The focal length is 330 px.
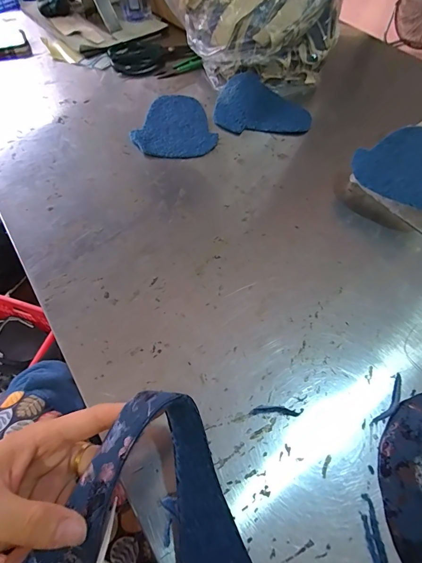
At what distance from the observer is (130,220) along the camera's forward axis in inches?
16.19

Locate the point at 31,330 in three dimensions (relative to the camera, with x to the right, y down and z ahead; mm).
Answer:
(-565, 154, 1031)

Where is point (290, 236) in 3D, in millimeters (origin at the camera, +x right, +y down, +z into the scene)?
(98, -55, 402)

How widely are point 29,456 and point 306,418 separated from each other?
21.3 cm

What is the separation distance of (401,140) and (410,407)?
351 mm

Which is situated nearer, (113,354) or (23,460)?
(23,460)

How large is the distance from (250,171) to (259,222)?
94 mm

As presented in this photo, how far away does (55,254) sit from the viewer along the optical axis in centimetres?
37.9

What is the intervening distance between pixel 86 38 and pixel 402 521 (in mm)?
884

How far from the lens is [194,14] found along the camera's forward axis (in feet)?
1.79

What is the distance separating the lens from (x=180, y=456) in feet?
0.79

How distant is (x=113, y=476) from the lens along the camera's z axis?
0.18 metres

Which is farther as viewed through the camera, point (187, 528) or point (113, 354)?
point (113, 354)

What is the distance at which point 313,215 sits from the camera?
425mm

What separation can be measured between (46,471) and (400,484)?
257 mm

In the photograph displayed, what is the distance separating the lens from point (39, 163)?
469 mm

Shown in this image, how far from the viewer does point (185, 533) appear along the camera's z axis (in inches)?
9.01

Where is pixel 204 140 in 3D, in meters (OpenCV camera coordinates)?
(-0.010, -0.214, 0.496)

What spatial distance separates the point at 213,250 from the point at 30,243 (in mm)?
217

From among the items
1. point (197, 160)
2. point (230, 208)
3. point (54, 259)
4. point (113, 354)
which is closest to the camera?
point (113, 354)

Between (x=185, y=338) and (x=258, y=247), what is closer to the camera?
(x=185, y=338)

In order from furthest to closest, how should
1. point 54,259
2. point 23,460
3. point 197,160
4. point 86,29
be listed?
1. point 86,29
2. point 197,160
3. point 54,259
4. point 23,460

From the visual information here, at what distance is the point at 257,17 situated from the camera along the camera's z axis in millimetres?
512
